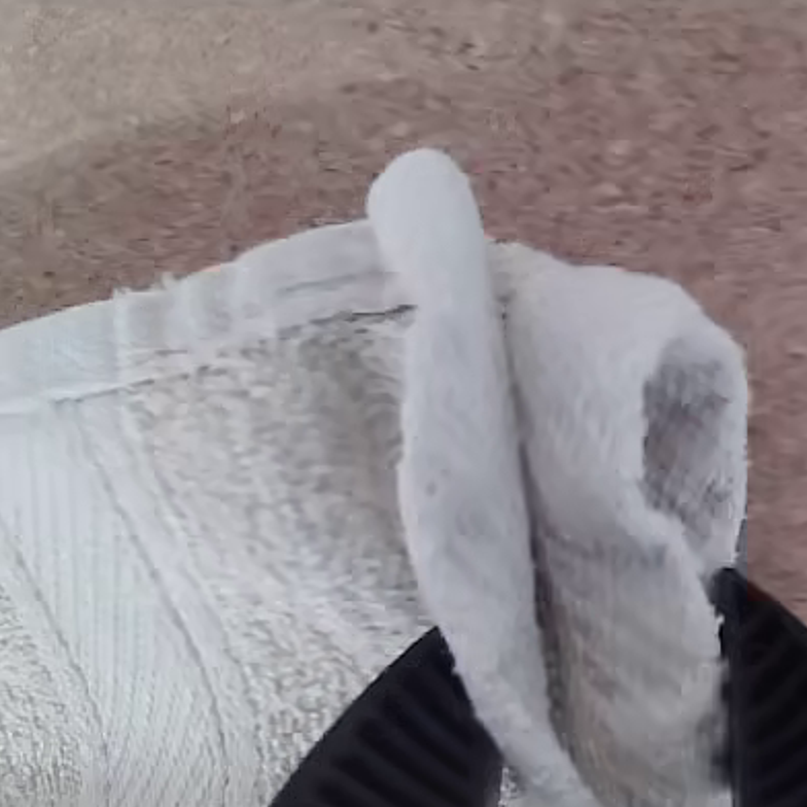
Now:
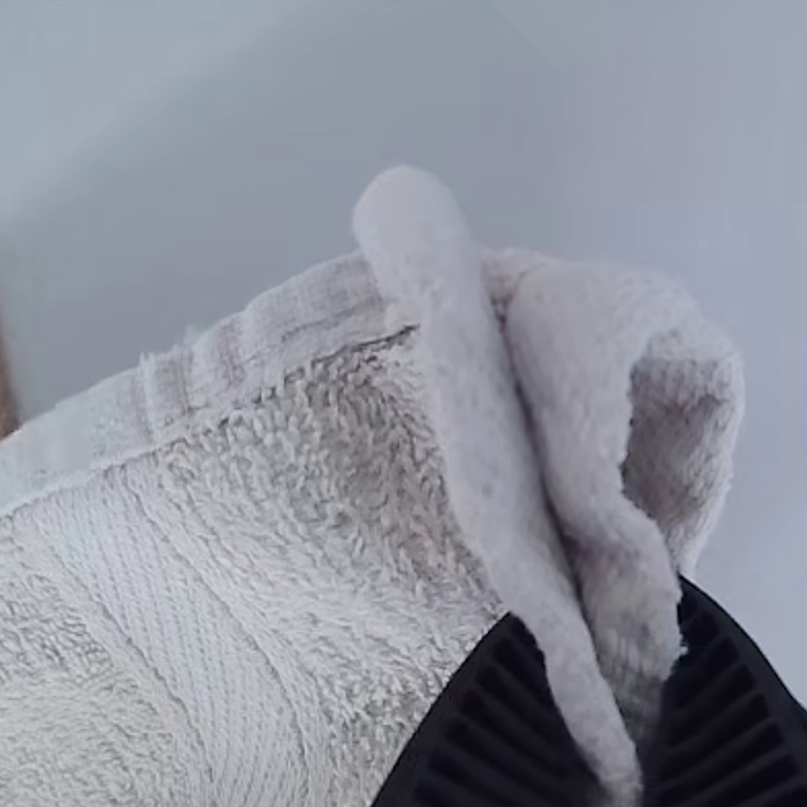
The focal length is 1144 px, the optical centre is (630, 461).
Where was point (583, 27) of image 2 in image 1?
out of view
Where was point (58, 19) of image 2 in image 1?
out of view
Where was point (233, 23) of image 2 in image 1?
out of view
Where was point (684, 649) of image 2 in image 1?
moved
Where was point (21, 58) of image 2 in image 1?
out of view
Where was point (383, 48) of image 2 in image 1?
out of view
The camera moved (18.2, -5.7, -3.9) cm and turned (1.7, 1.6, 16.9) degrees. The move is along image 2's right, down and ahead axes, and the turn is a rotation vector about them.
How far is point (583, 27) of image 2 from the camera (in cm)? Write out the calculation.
Match in image 1: out of view, so can't triangulate
Depth by eye ≈ 15.2 cm
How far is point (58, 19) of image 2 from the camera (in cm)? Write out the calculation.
Match in image 1: out of view, so can't triangulate
Depth by eye ≈ 15.2 cm
